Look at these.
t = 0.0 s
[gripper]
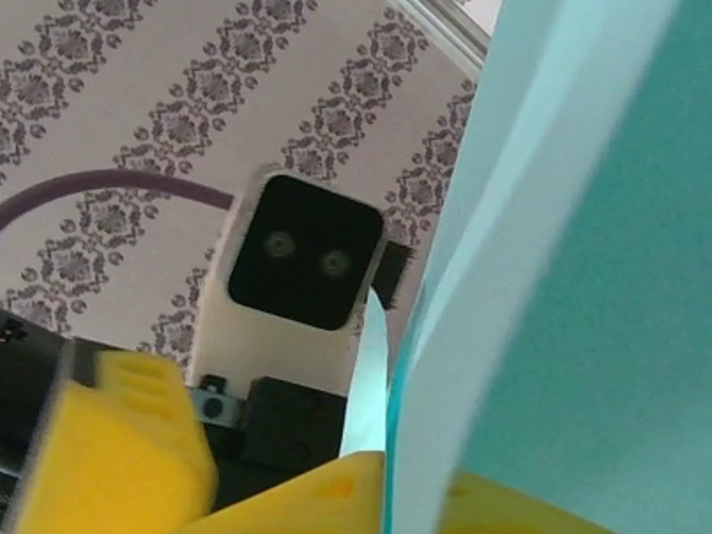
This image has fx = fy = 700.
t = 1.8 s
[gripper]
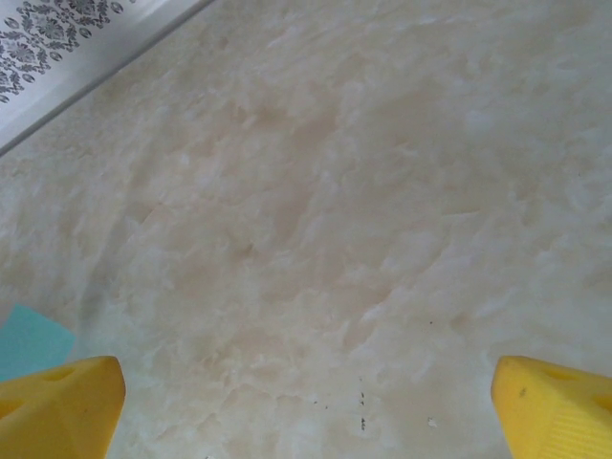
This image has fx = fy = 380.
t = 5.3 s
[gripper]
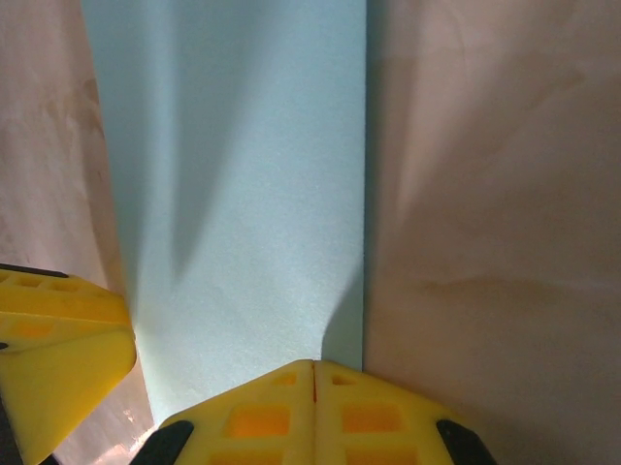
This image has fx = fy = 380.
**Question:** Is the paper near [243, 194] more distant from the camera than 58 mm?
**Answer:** yes

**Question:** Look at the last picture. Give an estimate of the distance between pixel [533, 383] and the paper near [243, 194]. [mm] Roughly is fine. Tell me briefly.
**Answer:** 71 mm or so.

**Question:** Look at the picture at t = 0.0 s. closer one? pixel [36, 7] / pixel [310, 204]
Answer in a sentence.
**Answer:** Pixel [310, 204] is closer to the camera.

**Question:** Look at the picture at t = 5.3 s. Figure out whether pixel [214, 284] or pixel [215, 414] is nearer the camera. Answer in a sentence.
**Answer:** Pixel [215, 414] is in front.

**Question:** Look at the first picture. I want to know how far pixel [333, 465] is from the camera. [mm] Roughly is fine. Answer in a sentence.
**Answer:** The camera is 87 mm from pixel [333, 465].

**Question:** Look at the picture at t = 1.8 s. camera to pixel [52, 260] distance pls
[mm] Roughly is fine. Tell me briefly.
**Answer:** Roughly 432 mm from the viewpoint.

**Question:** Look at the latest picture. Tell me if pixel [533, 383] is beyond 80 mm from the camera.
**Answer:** no

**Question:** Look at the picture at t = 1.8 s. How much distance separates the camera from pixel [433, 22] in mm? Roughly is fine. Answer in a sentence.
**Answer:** I'd say 302 mm.

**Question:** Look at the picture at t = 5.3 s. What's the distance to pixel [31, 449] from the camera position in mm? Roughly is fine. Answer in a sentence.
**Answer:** It's 101 mm away.

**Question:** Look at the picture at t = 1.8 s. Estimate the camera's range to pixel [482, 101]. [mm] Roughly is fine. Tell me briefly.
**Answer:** 261 mm from the camera.

